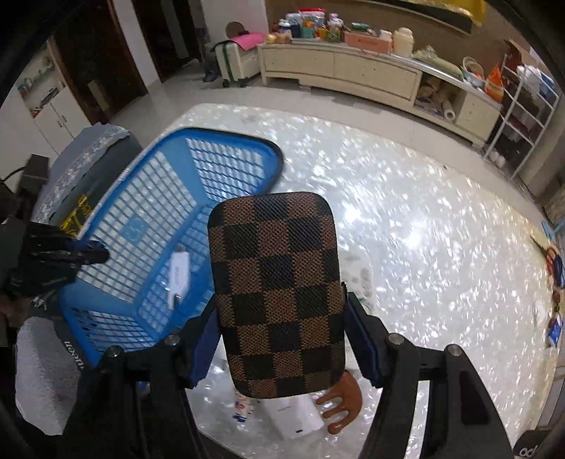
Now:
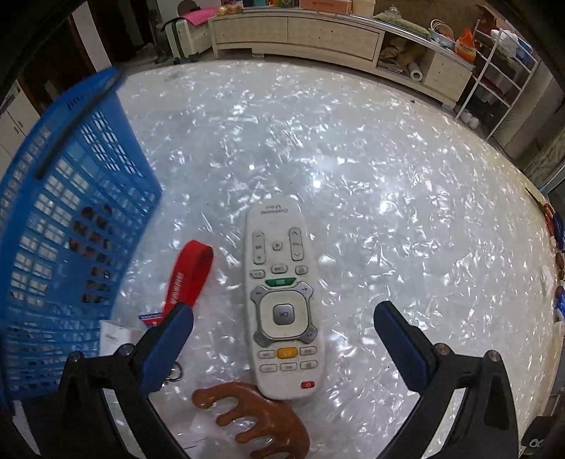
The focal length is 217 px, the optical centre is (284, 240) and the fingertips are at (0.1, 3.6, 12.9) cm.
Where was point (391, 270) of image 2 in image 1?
[417, 297]
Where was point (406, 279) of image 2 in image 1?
[426, 303]
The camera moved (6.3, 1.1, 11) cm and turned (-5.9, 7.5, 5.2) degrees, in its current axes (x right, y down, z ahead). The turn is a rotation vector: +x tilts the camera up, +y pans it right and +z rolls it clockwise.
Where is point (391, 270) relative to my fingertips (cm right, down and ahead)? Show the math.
In image 1: (417, 297)
Lens distortion: too large to triangulate
Estimated depth ≈ 15.9 cm
Right of the camera ≈ 8.7 cm
Down from the camera ≈ 2.4 cm
Offset = (right, down, depth) − fingertips = (8.7, 2.4, 15.9) − (0.1, 3.6, 12.9) = (8.6, -1.2, 3.0) cm
If I closed now, would that point be between the fingertips? no
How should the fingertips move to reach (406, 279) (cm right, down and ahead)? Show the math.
In image 1: (426, 303)
Lens distortion: too large to triangulate
Estimated depth ≈ 15.6 cm
Right of the camera ≈ 10.1 cm
Down from the camera ≈ 3.2 cm
Offset = (right, down, depth) − fingertips = (10.1, 3.2, 15.6) − (0.1, 3.6, 12.9) = (10.0, -0.4, 2.7) cm
If I closed now, would that point be between the fingertips? no
